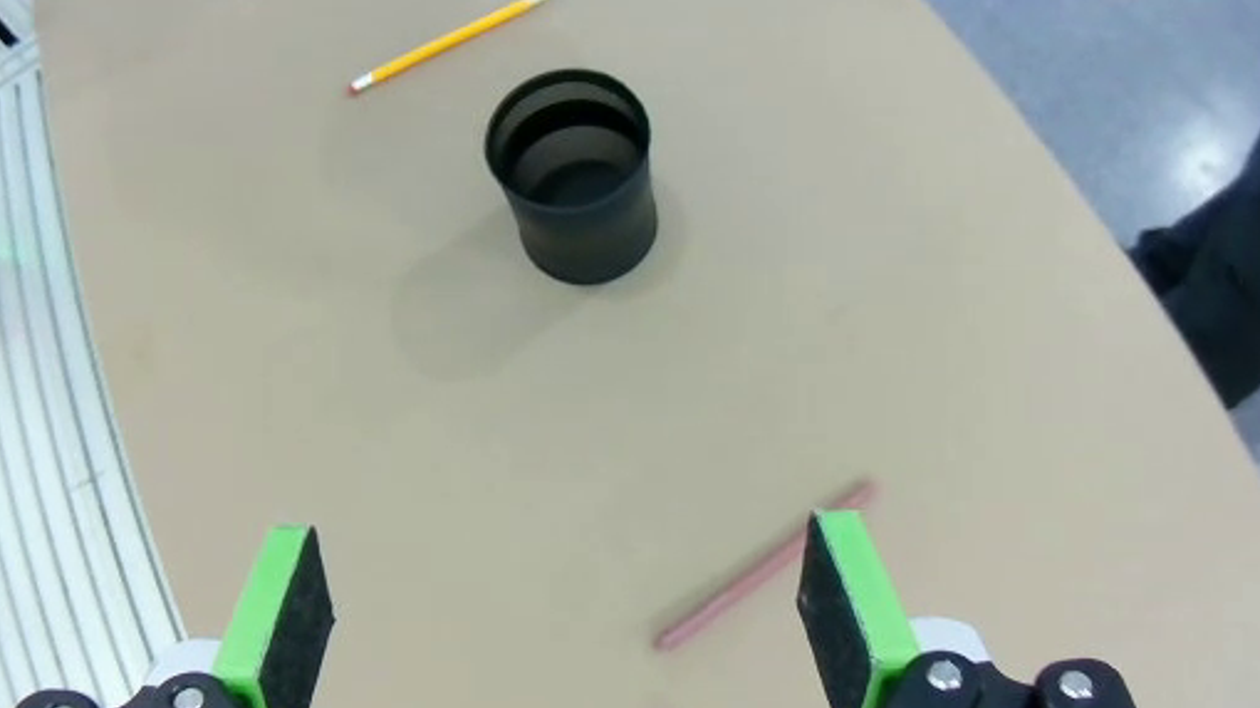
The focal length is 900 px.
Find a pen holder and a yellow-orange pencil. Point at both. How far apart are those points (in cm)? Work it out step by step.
Pen holder: at (568, 134), depth ≈ 49.3 cm
Yellow-orange pencil: at (503, 16), depth ≈ 59.4 cm
Difference in the image plane ≈ 10.9 cm
Depth difference = 59.4 - 49.3 = 10.1 cm
Straight-line distance = √(difference in the image plane² + depth difference²) = √(10.9² + 10.1²) = 14.9 cm
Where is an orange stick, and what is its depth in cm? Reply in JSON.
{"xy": [684, 630], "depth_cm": 43.2}
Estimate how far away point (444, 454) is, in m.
0.49
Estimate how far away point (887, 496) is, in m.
0.45
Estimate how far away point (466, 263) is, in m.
0.54
